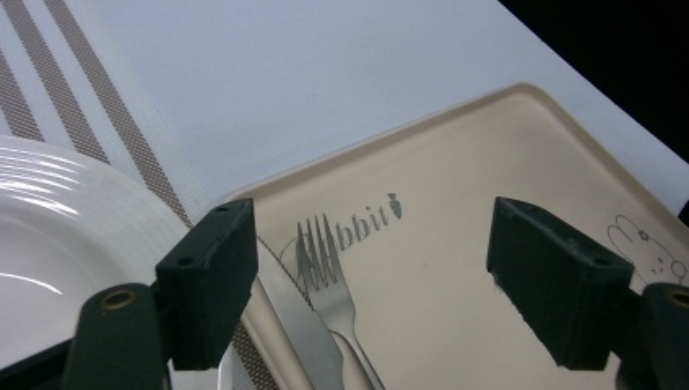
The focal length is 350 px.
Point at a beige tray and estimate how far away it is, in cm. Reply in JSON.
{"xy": [449, 338], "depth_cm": 20.9}
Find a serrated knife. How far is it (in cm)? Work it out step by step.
Location: (309, 337)
Edge pixels: (281, 324), (311, 308)
Span in pixels = √((311 - 281)² + (324 - 308)²) = 34 px
Physical span ≈ 1.8 cm
Distance from the camera = focal length · physical span / span in pixels = 350 · 1.8 / 34 = 18.5 cm
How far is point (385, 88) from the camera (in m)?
0.32
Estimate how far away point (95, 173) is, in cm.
16.1
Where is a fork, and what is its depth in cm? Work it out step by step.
Location: (319, 265)
Edge pixels: (318, 312), (351, 301)
Span in pixels = √((351 - 318)² + (312 - 301)²) = 35 px
Physical span ≈ 2.0 cm
Distance from the camera = focal length · physical span / span in pixels = 350 · 2.0 / 35 = 20.0 cm
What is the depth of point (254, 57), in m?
0.28
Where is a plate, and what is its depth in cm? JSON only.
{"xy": [90, 229], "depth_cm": 15.5}
